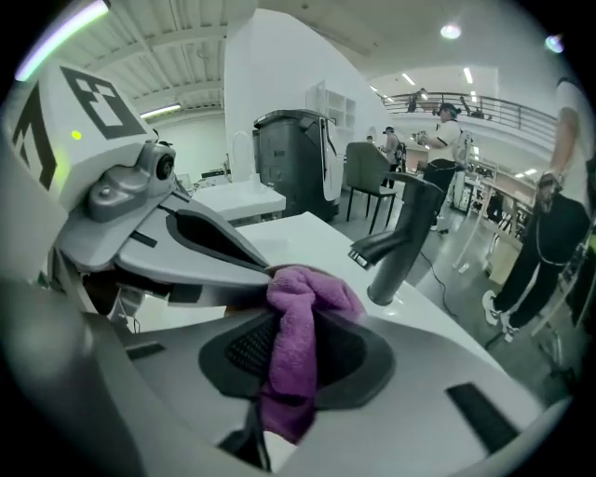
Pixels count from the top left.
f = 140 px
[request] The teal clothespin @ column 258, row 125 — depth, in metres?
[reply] I don't see a teal clothespin.
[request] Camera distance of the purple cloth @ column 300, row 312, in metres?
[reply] That's 0.088 m.
